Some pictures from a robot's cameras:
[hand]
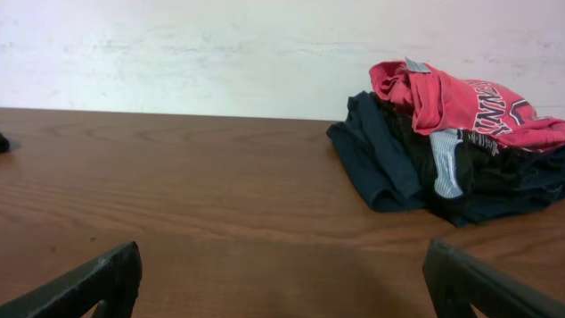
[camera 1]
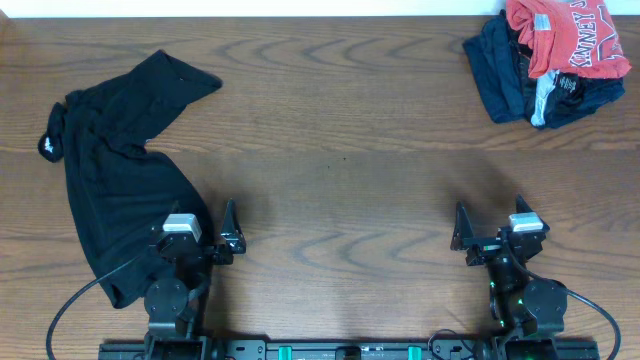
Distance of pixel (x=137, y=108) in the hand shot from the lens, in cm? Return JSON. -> {"estimate_cm": 64.3}
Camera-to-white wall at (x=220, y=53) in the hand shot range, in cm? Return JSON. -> {"estimate_cm": 56.0}
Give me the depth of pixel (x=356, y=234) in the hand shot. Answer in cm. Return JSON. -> {"estimate_cm": 33.5}
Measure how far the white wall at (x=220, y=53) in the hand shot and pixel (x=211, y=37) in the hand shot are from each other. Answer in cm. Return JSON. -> {"estimate_cm": 3.3}
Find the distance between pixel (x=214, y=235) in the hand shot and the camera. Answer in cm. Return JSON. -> {"estimate_cm": 33.2}
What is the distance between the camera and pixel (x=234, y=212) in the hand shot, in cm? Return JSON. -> {"estimate_cm": 36.7}
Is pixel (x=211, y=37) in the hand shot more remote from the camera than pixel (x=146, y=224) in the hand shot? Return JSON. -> {"estimate": true}
